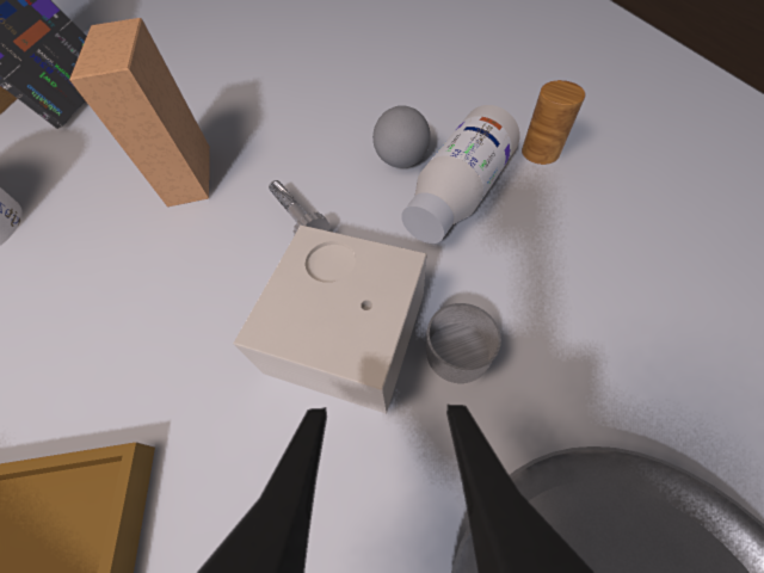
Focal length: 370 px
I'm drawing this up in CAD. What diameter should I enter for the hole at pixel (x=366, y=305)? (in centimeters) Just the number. 0.6
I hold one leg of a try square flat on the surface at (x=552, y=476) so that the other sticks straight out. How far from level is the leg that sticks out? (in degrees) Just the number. 58
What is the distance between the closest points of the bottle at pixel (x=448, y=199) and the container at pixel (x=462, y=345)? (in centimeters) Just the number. 4.9
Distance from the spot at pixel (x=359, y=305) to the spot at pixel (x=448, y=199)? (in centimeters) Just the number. 9.1
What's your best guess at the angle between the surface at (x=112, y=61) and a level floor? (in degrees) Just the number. 0
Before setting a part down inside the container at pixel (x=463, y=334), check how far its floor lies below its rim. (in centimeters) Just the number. 2.1
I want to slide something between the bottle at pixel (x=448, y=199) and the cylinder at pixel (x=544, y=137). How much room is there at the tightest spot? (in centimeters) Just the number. 1.5
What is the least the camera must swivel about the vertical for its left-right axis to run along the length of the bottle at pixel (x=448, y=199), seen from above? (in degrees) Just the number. 57
